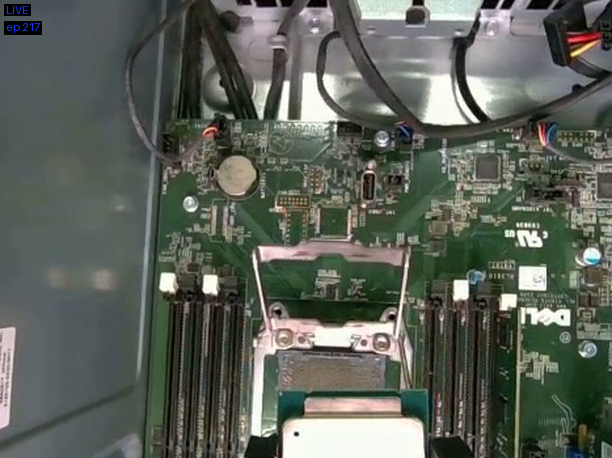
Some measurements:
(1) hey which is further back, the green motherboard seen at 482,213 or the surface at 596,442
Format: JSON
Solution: {"estimate": "green motherboard seen at 482,213"}
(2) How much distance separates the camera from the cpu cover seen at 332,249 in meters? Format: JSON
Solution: {"estimate_m": 0.254}
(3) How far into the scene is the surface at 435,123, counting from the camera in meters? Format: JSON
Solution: {"estimate_m": 0.272}
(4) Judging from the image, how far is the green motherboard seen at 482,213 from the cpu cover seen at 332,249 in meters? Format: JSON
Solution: {"estimate_m": 0.075}
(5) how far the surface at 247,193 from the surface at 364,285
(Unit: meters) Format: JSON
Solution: {"estimate_m": 0.074}
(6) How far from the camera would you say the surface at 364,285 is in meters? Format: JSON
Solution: {"estimate_m": 0.251}
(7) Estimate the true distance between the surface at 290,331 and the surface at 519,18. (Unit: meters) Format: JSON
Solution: {"estimate_m": 0.202}
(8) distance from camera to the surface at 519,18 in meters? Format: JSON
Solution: {"estimate_m": 0.273}
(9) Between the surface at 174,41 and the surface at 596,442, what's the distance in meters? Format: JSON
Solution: {"estimate_m": 0.282}
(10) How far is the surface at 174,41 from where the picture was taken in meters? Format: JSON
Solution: {"estimate_m": 0.283}
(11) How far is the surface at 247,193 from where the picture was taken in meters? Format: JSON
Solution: {"estimate_m": 0.258}
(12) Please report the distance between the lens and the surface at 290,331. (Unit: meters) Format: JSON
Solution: {"estimate_m": 0.246}
